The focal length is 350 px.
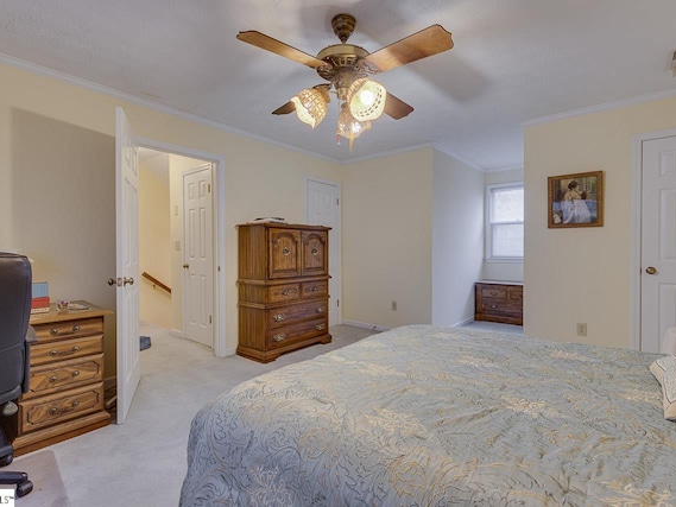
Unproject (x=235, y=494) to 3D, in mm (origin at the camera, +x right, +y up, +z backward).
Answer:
(-304, -718, -1047)

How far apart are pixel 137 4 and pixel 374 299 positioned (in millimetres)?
3922

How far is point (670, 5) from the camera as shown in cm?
184

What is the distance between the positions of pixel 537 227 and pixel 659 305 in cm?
116

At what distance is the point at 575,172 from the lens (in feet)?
11.0

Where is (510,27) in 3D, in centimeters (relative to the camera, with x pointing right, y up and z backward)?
(100, 132, -204)

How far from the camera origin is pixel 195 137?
3449 mm

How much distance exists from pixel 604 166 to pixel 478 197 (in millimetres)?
2408

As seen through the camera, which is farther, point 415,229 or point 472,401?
point 415,229

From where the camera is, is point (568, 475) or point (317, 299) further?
point (317, 299)

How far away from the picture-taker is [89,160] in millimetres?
2748

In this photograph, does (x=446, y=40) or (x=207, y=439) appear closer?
(x=207, y=439)

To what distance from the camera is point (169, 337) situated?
4.44m

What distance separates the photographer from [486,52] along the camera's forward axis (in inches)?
90.5

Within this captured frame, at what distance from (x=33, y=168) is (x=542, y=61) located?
363 cm

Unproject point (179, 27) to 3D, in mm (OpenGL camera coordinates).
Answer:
(-917, 1311, -2044)

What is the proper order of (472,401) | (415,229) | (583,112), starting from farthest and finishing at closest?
(415,229) > (583,112) > (472,401)

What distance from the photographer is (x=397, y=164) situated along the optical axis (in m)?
4.62

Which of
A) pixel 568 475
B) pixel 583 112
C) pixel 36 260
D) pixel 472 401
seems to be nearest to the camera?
pixel 568 475

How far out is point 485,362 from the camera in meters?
1.49

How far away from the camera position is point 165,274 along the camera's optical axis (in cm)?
522

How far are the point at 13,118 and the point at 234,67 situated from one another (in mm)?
1535

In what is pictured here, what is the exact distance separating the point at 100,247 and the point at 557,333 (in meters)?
4.20
